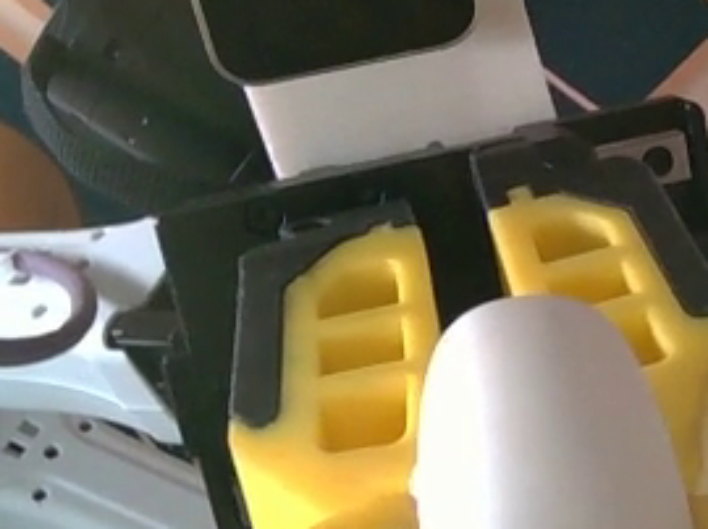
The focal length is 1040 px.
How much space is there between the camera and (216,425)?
180 mm

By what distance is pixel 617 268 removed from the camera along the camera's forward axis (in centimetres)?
13.4

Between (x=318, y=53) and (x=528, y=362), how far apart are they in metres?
0.084

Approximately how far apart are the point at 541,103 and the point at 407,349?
69 mm

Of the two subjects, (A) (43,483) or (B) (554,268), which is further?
(A) (43,483)

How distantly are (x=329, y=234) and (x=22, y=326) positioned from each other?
241 mm

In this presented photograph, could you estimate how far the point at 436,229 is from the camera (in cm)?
17.0

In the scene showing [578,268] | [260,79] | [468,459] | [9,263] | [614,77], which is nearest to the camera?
[468,459]

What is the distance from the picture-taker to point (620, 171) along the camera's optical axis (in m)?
0.151

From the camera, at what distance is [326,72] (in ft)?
0.533

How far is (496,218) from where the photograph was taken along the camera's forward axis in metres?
0.146

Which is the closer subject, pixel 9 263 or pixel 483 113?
pixel 483 113

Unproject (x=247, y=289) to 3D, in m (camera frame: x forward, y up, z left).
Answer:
(0.147, -0.003, 0.014)

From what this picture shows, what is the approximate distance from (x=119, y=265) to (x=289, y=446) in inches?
9.98

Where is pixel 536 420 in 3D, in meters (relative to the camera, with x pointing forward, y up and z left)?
(0.083, -0.012, -0.015)

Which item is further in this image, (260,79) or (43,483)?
(43,483)

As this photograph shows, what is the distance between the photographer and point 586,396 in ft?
0.277

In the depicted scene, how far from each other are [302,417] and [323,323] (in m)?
0.016

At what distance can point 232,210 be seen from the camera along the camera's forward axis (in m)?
0.169

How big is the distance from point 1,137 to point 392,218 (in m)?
0.638

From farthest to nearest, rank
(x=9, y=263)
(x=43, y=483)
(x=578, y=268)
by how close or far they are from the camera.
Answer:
(x=43, y=483)
(x=9, y=263)
(x=578, y=268)

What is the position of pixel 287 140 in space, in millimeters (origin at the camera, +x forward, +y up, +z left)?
(179, 21, 11)

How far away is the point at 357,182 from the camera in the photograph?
0.170 m
